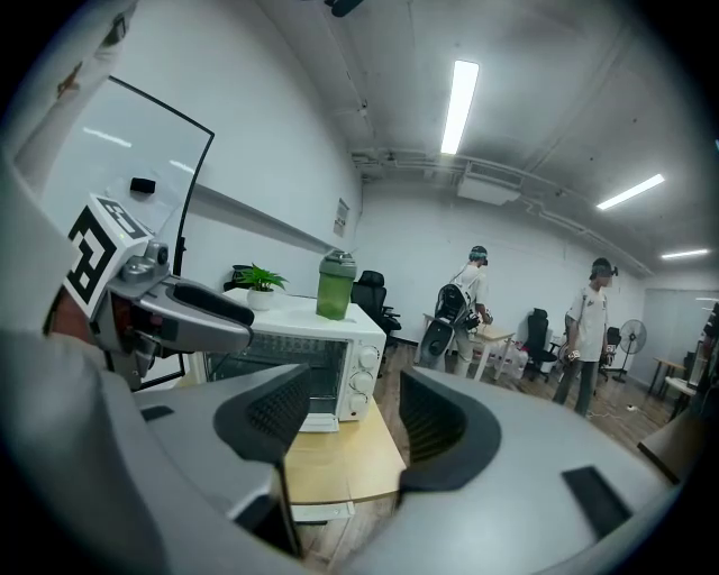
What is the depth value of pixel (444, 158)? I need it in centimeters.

217.1 cm

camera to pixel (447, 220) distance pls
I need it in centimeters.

277.9 cm

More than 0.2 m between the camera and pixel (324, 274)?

yes

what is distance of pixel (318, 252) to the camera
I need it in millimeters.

2404 mm

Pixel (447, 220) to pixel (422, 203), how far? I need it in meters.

0.558 m

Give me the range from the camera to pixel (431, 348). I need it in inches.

69.6 in

